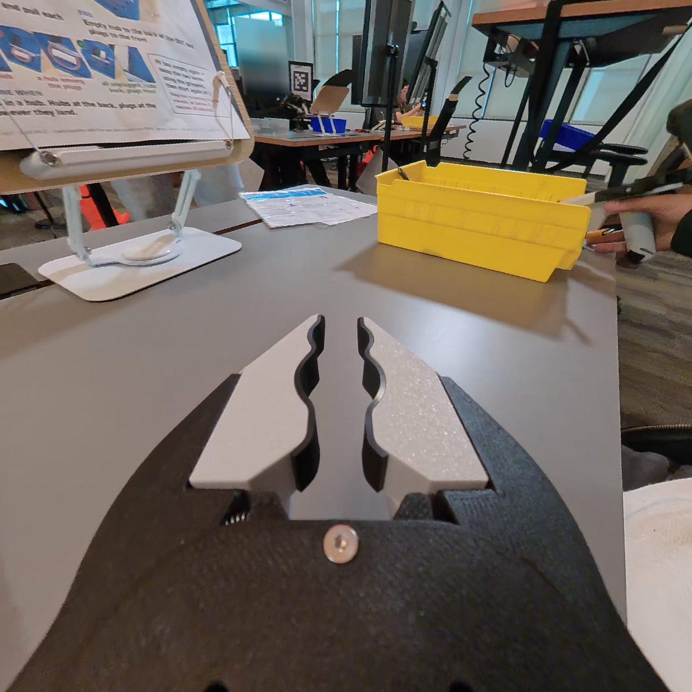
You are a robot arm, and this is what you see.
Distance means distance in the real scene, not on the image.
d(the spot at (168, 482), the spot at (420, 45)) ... 692.4 cm
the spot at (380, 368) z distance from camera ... 9.8 cm
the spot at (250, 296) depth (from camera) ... 35.4 cm
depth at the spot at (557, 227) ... 35.9 cm
